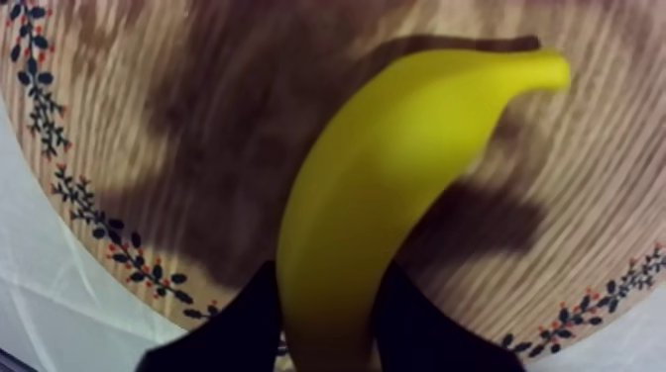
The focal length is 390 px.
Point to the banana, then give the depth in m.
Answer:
(396, 178), 0.089 m

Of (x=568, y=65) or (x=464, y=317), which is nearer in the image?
(x=568, y=65)

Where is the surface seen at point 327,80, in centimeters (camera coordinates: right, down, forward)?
(-0.5, -3.1, 10.8)

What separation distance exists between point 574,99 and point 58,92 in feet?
0.57

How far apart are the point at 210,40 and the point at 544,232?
0.13 metres

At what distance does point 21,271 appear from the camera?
0.17m

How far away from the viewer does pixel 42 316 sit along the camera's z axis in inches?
7.26

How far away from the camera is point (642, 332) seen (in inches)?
6.24

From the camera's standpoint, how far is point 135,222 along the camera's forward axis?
0.13 m

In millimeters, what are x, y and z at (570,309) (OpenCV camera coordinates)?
(95, 51, 135)

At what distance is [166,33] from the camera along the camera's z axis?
0.10 meters

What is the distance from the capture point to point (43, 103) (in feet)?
0.36

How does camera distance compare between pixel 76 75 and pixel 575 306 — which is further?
pixel 575 306

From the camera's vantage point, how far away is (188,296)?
0.14m

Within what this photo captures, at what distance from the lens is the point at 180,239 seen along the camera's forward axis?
0.14 m

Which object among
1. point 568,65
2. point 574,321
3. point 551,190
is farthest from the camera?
point 574,321

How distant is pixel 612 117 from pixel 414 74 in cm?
7.3

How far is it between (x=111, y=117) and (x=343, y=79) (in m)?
0.08

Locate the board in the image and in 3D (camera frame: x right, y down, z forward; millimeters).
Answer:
(149, 119), at (-65, -23, 115)
